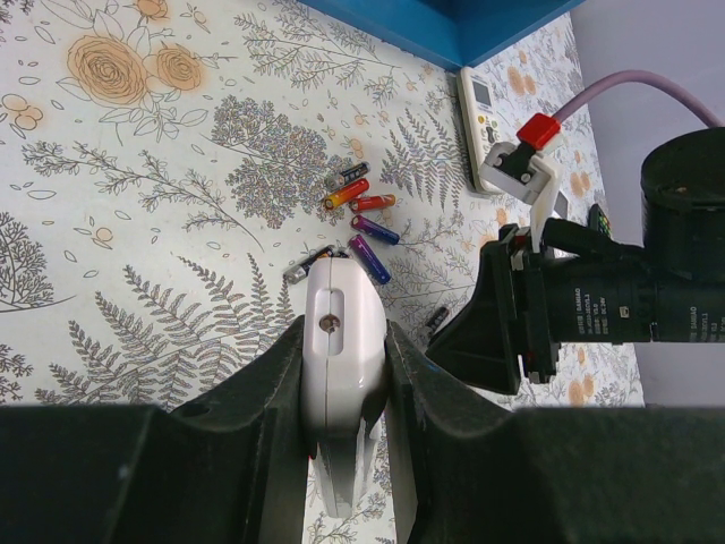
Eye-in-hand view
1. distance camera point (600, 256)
About 10.5 inches
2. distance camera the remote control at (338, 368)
About 4.0 inches
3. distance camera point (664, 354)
About 27.7 inches
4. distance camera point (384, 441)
About 12.7 inches
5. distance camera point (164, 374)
About 9.2 inches
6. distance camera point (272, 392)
About 3.4 inches
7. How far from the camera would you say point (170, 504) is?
About 1.6 inches
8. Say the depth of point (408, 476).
About 3.0 inches
